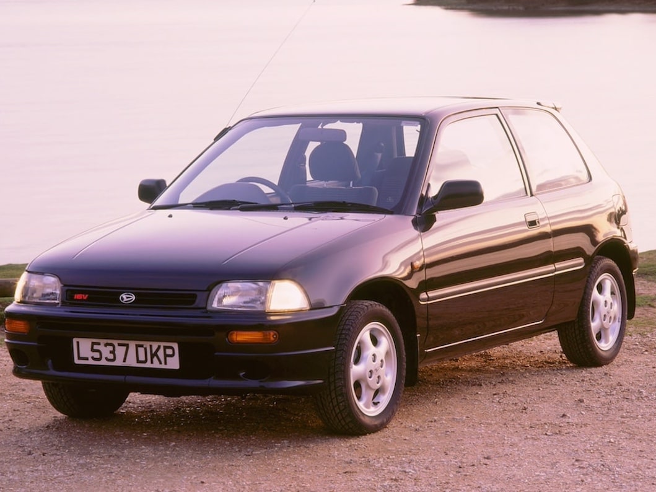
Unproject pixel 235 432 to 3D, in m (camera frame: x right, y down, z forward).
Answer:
(-0.49, 0.99, 13.79)

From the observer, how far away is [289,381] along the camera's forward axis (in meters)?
12.5

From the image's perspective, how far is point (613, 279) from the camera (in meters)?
17.9

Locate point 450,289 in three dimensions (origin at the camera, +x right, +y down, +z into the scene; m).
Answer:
(0.67, 0.24, 14.40)

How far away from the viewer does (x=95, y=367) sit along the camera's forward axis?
12.9 metres

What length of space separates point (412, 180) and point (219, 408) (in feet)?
6.09

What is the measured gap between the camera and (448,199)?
14.2m

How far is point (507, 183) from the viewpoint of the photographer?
15904 millimetres

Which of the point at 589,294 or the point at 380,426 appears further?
the point at 589,294

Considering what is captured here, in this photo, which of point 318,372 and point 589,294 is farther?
point 589,294

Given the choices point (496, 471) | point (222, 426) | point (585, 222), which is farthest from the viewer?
point (585, 222)

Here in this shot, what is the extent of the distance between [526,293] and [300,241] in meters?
3.12

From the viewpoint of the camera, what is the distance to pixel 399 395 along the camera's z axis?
45.1 feet

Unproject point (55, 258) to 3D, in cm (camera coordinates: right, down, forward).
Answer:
(-140, 6, 1346)

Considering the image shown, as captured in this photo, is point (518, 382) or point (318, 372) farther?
point (518, 382)

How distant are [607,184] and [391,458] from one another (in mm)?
5862

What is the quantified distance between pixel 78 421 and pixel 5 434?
521 mm

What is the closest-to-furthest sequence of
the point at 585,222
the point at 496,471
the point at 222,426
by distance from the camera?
the point at 496,471 < the point at 222,426 < the point at 585,222

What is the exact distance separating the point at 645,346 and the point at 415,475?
25.3 feet

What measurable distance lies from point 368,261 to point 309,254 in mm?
547

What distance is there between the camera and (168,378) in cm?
1260

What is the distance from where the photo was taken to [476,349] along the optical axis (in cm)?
1522

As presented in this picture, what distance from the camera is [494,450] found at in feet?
42.2
